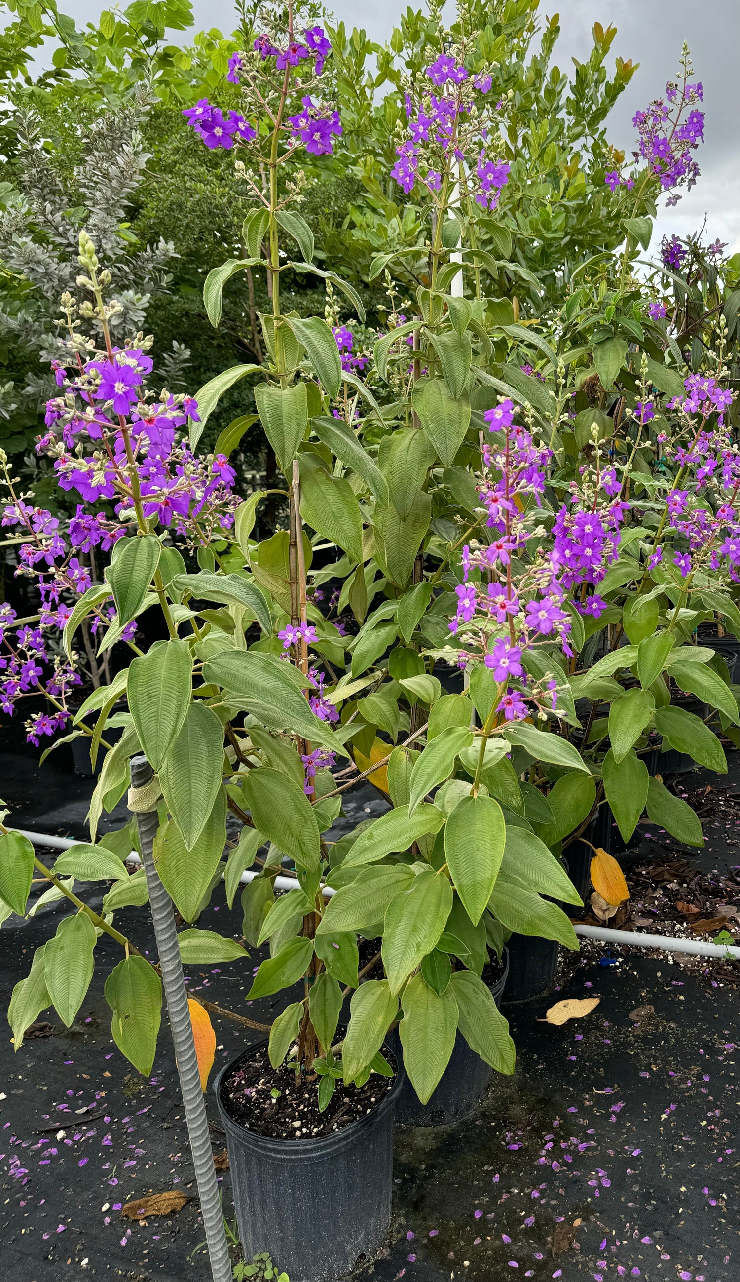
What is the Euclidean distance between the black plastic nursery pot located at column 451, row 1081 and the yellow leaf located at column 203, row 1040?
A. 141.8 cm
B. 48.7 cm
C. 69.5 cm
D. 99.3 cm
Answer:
B
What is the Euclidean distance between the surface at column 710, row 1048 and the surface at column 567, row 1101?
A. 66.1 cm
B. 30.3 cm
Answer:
B
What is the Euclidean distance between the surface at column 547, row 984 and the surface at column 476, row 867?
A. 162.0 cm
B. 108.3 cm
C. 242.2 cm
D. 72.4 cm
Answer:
B
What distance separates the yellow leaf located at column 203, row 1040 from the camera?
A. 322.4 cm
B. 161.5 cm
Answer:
B
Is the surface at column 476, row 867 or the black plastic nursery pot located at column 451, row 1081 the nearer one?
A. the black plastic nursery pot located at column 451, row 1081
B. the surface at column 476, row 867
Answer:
B
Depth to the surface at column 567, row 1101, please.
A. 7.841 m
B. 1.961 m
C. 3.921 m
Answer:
B
